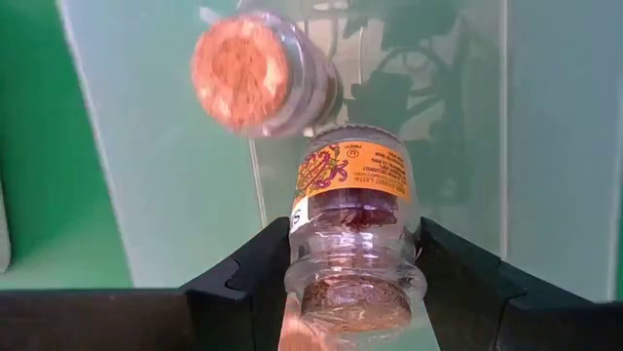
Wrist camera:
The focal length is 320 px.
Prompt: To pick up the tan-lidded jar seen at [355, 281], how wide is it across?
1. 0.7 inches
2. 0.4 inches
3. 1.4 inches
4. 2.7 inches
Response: 3. 1.4 inches

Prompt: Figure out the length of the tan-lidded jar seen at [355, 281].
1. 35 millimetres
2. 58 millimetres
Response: 2. 58 millimetres

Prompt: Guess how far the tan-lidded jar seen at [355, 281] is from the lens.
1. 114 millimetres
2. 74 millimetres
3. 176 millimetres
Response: 2. 74 millimetres

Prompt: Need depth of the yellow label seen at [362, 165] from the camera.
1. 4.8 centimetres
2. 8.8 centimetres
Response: 2. 8.8 centimetres

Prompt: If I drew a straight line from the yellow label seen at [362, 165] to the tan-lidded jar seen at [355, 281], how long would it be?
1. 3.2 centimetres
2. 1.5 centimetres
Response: 1. 3.2 centimetres

